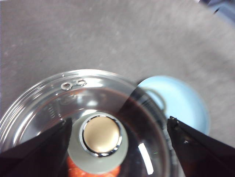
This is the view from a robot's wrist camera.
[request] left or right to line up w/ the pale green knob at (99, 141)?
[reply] left
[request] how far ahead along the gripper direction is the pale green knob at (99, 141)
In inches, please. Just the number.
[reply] 1.2
